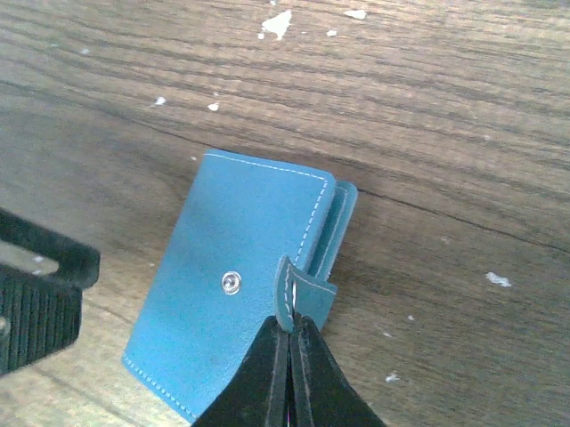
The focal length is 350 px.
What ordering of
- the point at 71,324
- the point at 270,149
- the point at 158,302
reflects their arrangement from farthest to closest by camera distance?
the point at 270,149
the point at 158,302
the point at 71,324

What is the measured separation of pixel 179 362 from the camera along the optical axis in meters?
0.14

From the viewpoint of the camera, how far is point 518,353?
0.14 m

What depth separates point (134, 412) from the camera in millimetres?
161

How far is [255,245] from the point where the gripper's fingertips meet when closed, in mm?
51

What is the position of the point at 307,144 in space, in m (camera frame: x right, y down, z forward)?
(0.012, -0.034, 0.172)

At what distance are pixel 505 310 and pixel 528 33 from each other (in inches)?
5.10

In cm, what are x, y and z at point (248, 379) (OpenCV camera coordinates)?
(-0.6, 3.0, 6.2)

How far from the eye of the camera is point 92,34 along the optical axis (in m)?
0.22

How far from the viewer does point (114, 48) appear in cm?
21.0

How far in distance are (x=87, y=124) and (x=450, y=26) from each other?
20.4 centimetres

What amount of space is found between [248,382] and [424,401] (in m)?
0.11

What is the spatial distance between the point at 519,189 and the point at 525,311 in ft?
0.17

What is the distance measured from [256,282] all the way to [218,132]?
0.290 ft

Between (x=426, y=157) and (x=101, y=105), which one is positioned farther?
(x=101, y=105)

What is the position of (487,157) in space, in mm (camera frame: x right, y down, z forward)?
(91, -25, 154)

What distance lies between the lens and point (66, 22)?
8.76 inches

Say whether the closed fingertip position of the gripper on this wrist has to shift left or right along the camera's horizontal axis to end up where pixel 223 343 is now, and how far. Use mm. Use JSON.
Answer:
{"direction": "left", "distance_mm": 24}

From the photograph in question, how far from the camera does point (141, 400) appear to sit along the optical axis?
0.529 ft

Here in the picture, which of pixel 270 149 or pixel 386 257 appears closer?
pixel 386 257

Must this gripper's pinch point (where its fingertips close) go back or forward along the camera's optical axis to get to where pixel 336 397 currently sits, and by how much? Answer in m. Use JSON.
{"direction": "back", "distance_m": 0.039}

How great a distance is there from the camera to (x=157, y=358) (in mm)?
142

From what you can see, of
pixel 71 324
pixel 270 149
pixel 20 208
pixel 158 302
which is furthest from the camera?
pixel 20 208

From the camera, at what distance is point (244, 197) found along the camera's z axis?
149 millimetres

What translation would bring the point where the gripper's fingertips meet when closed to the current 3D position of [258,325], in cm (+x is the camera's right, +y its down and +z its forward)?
(-1.1, 0.7, 3.4)

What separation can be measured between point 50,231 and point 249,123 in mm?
103
